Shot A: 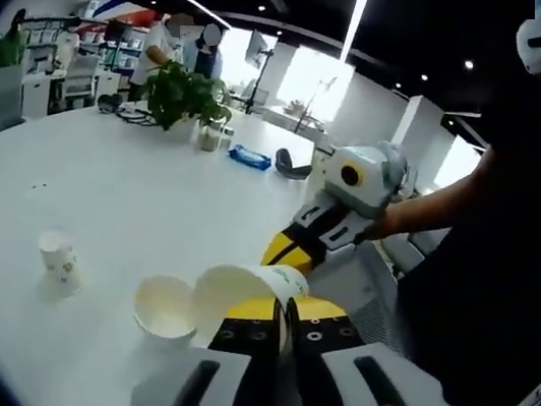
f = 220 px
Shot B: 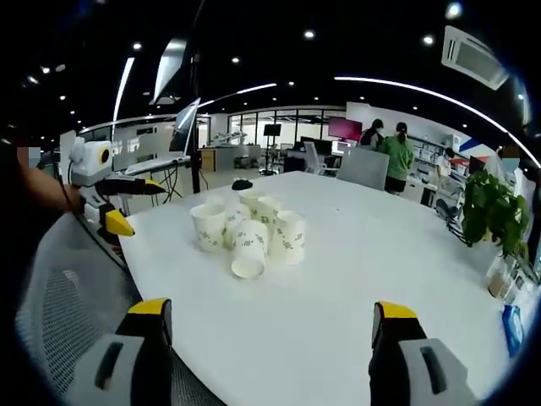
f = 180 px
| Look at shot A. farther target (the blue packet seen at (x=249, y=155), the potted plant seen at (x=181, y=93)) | blue packet |
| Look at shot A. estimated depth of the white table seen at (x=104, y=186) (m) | 0.4 |
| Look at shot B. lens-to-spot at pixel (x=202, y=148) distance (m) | 4.7 |
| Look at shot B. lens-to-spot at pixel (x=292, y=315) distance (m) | 0.2 |
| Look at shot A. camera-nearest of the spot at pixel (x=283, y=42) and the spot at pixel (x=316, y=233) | spot at pixel (x=316, y=233) |
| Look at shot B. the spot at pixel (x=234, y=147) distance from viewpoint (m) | 4.8 |
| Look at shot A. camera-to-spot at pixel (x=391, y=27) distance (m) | 2.3 |
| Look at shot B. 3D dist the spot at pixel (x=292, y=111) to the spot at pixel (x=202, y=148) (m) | 3.0 |
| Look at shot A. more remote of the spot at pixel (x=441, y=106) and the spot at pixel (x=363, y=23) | spot at pixel (x=441, y=106) |
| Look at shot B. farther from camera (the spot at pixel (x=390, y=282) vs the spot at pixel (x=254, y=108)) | spot at pixel (x=254, y=108) |
